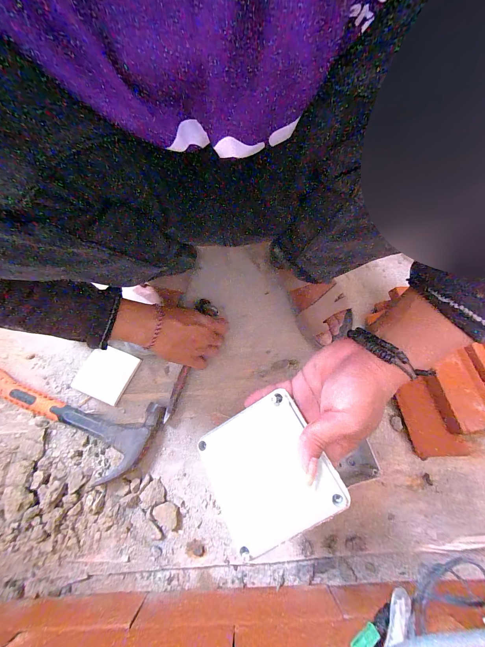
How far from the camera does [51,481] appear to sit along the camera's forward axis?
1.144 ft

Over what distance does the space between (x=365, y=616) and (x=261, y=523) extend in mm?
240

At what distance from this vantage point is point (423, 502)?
0.346 m

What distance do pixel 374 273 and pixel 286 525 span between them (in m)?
0.484

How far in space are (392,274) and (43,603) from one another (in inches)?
29.28

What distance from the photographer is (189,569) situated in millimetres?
323

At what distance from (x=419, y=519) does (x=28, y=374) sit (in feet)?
2.114

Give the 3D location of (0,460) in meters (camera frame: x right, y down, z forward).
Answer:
(-0.365, 0.206, 0.368)

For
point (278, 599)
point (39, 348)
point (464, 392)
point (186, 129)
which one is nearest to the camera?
point (186, 129)

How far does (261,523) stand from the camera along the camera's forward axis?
20.1 centimetres

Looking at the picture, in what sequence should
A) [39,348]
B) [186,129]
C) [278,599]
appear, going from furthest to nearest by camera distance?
[39,348], [278,599], [186,129]

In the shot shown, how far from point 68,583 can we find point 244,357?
0.382m

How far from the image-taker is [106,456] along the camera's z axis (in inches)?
14.76

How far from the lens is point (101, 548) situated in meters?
0.326

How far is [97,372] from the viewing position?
1.371ft

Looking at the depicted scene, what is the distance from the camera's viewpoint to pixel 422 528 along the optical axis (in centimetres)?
33.2

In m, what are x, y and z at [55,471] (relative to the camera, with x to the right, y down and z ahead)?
(-0.277, 0.219, 0.360)

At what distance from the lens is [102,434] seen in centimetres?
36.2

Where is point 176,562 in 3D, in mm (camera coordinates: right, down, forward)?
(-87, 317, 323)

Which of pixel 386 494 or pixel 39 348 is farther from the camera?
pixel 39 348

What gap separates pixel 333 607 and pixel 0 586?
1.394 feet

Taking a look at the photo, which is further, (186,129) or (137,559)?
(137,559)

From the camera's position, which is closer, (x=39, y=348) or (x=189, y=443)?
(x=189, y=443)
